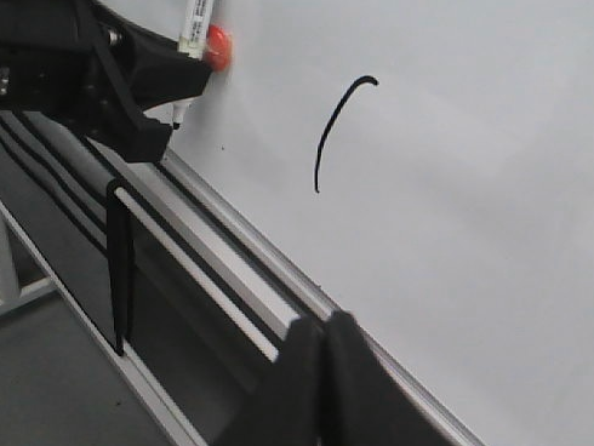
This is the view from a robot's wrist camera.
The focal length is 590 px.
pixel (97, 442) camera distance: 1.117 m
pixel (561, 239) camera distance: 0.237 m
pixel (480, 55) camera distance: 0.232 m
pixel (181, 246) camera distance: 0.529 m
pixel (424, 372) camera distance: 0.335 m
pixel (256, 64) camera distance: 0.341 m
